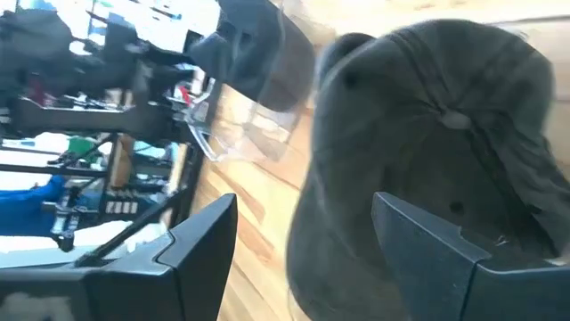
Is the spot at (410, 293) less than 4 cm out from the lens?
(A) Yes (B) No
B
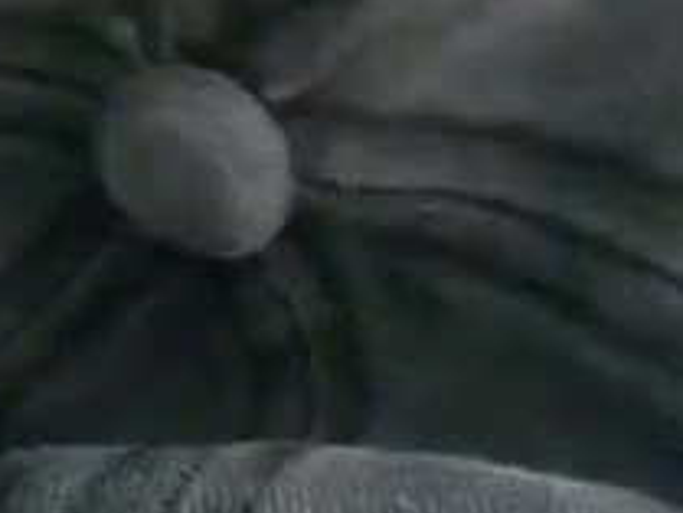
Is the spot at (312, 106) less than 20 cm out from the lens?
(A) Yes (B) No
A
